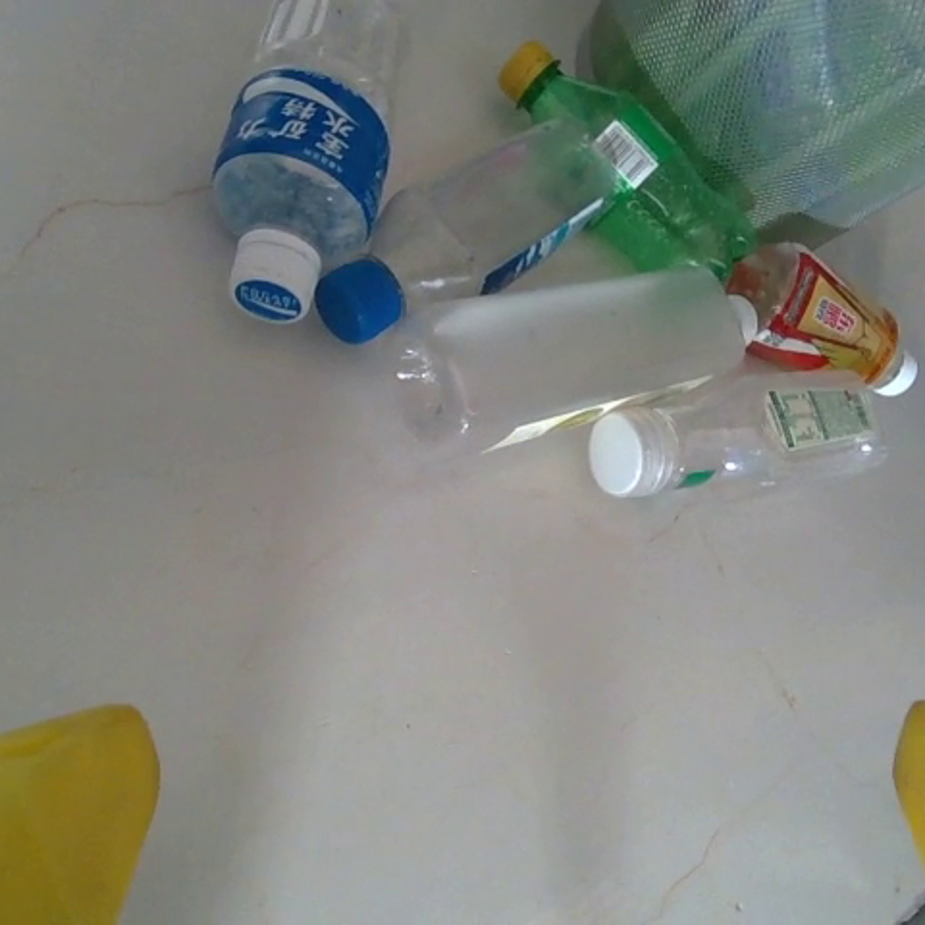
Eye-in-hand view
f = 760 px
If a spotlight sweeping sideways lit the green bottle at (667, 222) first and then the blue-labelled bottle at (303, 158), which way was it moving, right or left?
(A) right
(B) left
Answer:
B
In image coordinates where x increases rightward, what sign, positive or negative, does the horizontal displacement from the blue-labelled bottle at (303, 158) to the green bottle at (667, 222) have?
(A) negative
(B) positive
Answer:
B
